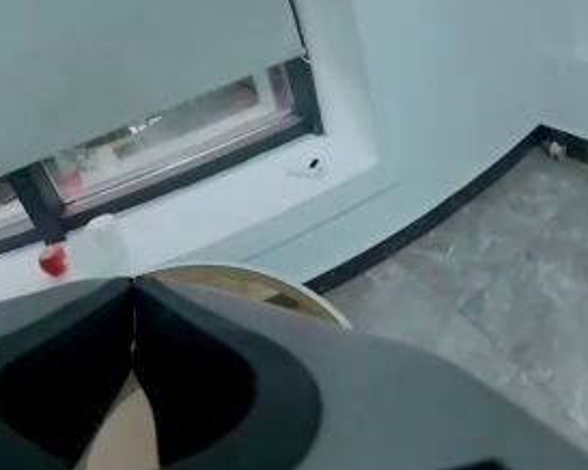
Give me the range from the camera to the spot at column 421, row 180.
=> The spot at column 421, row 180 sits 105.8 cm from the camera.
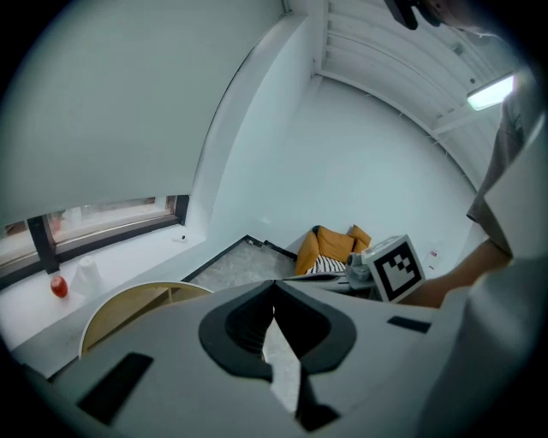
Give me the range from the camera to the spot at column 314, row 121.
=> The spot at column 314, row 121 sits 144.8 cm from the camera.
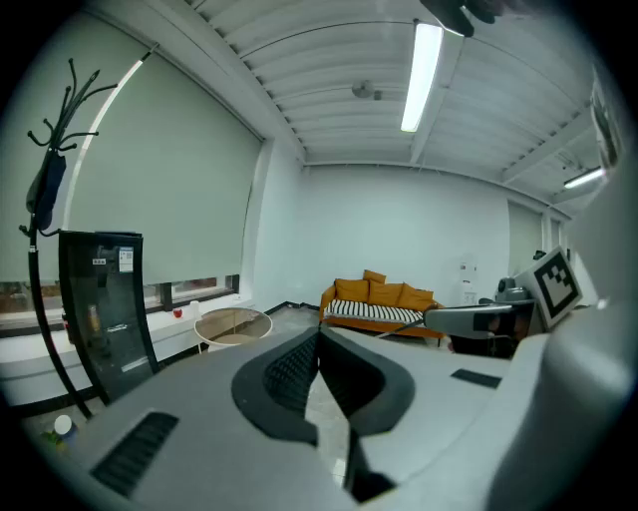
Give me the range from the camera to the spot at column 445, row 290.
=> The spot at column 445, row 290 sits 203.3 cm from the camera.
